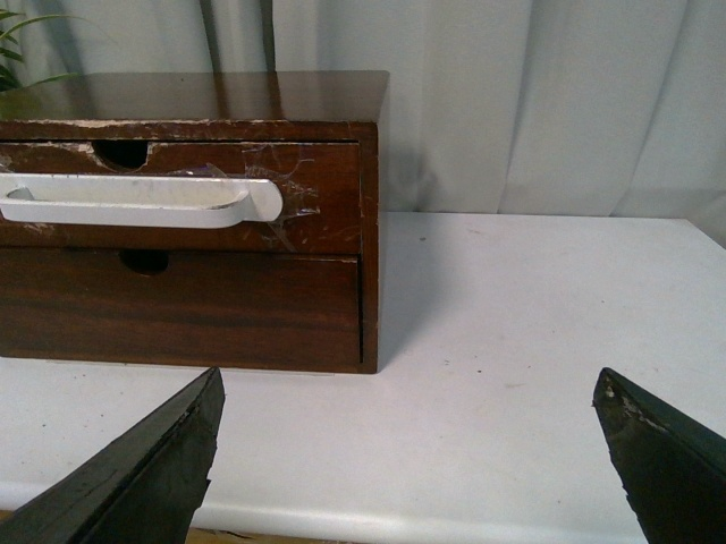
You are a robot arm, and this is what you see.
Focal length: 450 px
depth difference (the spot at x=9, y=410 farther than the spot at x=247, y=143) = 7 centimeters
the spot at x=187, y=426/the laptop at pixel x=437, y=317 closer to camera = No laptop in view
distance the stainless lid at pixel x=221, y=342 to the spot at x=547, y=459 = No stainless lid in view
